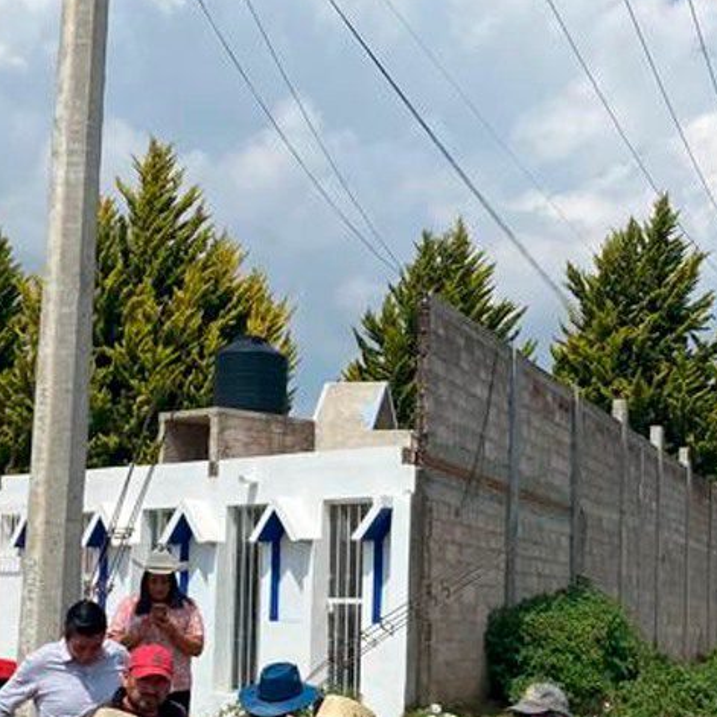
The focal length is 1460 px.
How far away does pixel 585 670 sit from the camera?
18.5m

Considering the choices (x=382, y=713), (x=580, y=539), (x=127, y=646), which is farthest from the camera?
(x=580, y=539)

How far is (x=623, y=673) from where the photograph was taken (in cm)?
2012

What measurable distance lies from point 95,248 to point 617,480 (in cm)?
2014

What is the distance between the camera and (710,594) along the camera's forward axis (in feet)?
128

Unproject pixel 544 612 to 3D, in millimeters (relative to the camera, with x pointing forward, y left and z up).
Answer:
(18972, -2412, -3300)

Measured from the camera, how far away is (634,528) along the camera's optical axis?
93.5 ft

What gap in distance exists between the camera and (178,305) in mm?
36613

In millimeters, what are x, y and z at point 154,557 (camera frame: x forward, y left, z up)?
(9499, 1344, -1311)

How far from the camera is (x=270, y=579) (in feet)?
56.3

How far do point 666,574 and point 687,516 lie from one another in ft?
11.9

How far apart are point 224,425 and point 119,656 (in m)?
12.1

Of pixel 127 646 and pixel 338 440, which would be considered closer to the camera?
pixel 127 646

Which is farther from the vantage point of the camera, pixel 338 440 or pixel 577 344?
pixel 577 344

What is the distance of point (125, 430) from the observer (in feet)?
115

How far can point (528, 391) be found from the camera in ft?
70.3

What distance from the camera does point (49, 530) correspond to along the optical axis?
7.61 meters

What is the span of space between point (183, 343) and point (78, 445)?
2874 centimetres

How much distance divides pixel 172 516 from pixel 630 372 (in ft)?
98.9

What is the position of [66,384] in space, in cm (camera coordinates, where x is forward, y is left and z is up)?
(785, 158, -13)

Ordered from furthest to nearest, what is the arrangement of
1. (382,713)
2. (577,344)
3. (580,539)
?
(577,344), (580,539), (382,713)

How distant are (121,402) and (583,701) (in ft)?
63.5

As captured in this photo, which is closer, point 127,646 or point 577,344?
point 127,646
